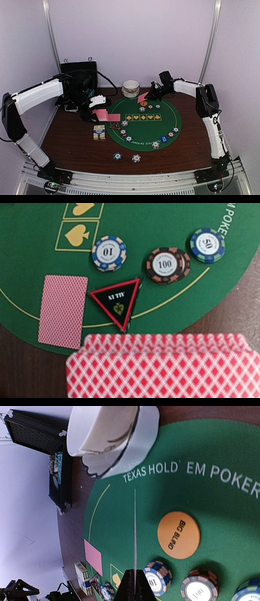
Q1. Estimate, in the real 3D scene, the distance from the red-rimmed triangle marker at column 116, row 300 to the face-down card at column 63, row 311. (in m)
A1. Straight line: 0.074 meters.

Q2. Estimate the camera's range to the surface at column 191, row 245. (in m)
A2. It's about 0.232 meters away.

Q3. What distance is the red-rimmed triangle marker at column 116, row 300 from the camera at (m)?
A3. Around 0.241 meters.

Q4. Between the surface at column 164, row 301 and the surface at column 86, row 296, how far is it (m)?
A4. approx 0.094 meters

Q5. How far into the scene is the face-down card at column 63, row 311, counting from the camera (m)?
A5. The face-down card at column 63, row 311 sits about 0.265 meters away.

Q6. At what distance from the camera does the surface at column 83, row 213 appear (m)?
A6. Approximately 0.274 meters.

